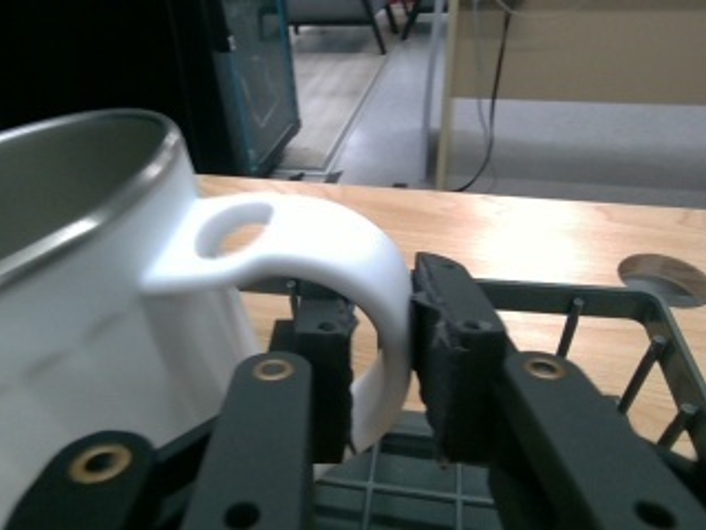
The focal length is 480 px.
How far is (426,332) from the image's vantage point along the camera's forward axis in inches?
3.42

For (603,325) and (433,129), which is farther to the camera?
(433,129)

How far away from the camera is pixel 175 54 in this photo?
117.8 centimetres

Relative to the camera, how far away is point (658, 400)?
8.72 inches

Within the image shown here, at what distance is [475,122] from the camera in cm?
202.0

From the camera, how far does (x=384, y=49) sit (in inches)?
118.00

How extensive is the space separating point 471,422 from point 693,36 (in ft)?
5.040

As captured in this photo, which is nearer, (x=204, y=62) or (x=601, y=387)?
(x=601, y=387)

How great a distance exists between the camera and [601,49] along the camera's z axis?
1.265m

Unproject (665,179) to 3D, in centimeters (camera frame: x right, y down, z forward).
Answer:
(108.7, -29.6, 168.8)

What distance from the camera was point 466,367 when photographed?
7.5 cm

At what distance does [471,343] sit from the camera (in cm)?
7.4

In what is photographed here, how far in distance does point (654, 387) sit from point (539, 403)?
204 millimetres

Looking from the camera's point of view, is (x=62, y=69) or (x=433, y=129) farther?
(x=433, y=129)

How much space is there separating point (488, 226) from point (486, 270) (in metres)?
0.050

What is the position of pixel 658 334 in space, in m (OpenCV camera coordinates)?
(0.076, 0.017, 0.120)

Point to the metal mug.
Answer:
(40,308)

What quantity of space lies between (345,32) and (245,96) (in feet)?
7.536
